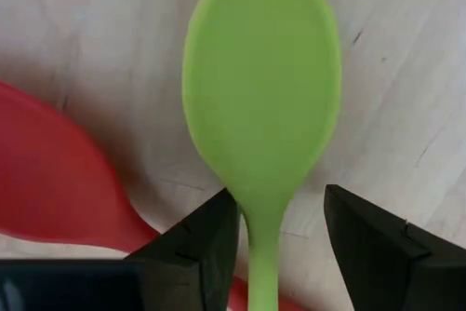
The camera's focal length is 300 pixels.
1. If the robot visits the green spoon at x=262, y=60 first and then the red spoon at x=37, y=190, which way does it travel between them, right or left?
Left
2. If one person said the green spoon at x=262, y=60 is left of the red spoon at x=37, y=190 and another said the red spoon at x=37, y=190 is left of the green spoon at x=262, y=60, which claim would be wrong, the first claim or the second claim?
The first claim
